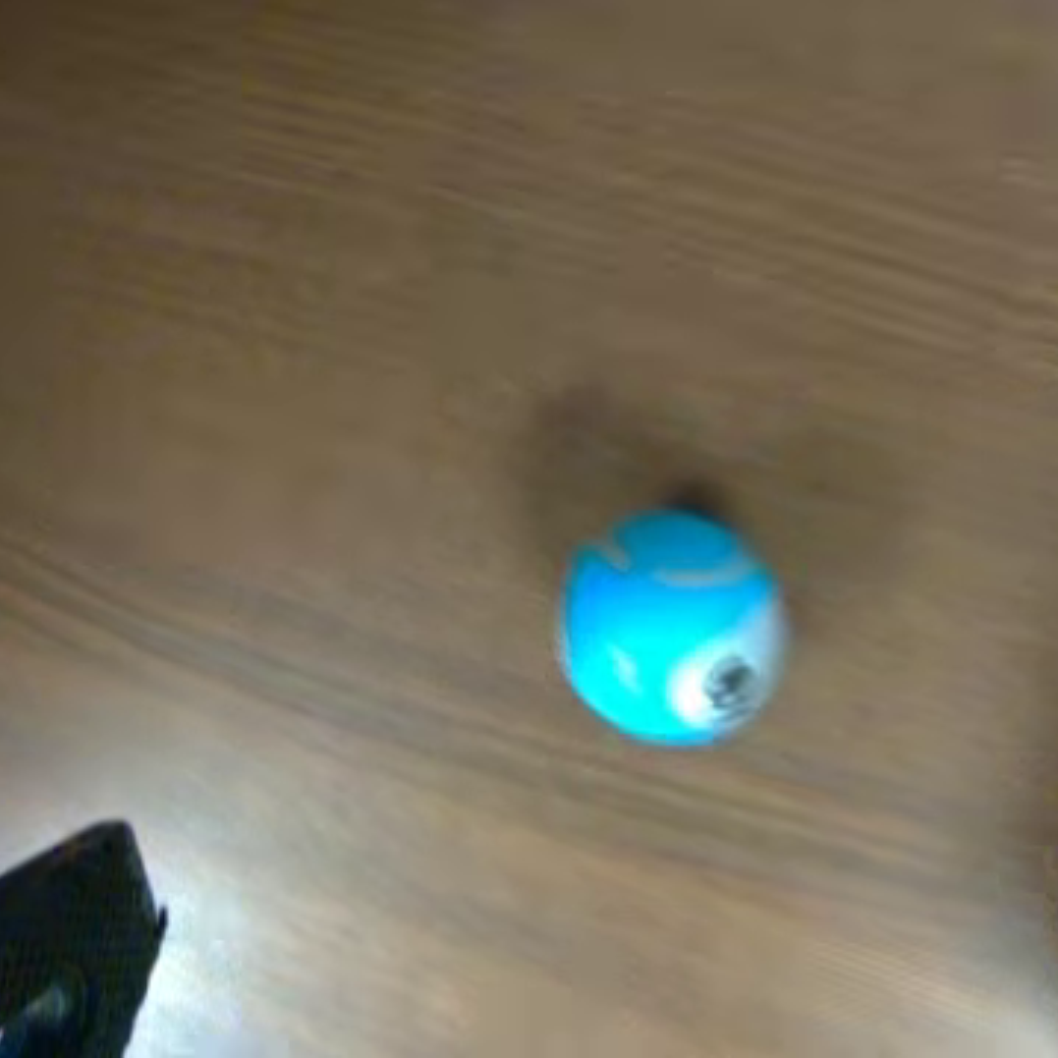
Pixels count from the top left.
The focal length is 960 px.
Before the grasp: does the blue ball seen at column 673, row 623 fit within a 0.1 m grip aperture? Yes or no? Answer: yes
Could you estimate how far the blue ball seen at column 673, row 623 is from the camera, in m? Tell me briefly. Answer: The depth is 0.235 m.
